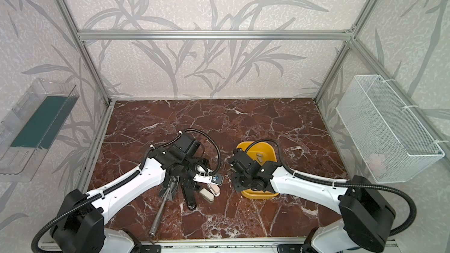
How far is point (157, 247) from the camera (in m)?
0.77
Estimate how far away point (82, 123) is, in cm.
104.5
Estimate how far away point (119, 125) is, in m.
1.12
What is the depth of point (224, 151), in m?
1.03
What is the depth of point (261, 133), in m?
1.09
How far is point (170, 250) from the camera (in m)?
0.78
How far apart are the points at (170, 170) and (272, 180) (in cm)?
27.4
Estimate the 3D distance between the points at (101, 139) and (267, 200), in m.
0.81
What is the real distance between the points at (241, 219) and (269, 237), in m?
0.11
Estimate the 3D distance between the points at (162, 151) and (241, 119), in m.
0.64
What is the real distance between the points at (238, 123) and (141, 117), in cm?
50.3
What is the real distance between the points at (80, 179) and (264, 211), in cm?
80.0
